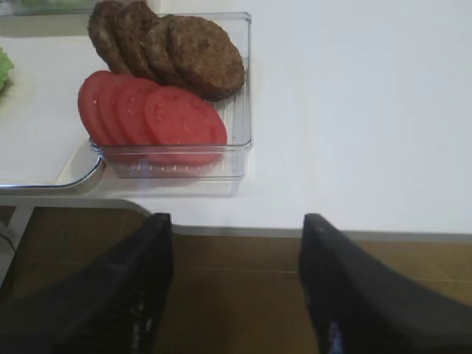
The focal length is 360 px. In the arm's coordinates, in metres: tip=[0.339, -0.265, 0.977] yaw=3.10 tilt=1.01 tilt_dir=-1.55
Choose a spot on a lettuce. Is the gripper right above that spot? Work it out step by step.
Lettuce: pixel (5, 64)
Where the gripper would land: (256, 336)
Error right in the picture ≈ -0.262 m
Error up in the picture ≈ 0.266 m
Picture right, in the arm's axes = (cos(yaw), sin(yaw)) = (cos(3.10), sin(3.10)) = (-0.999, 0.042)
Picture up, in the arm's axes = (-sin(yaw), cos(yaw)) = (-0.042, -0.999)
Move = error right * picture right + error up * picture up = -0.262 * (-0.999, 0.042) + 0.266 * (-0.042, -0.999) = (0.251, -0.277) m
Goal = tip + move = (0.339, -0.265) + (0.251, -0.277) = (0.590, -0.542) m
Length of the move = sqrt(0.251^2 + (-0.277)^2) = 0.374 m
Lined up (within 0.02 m)? 0.374 >= 0.02, so no
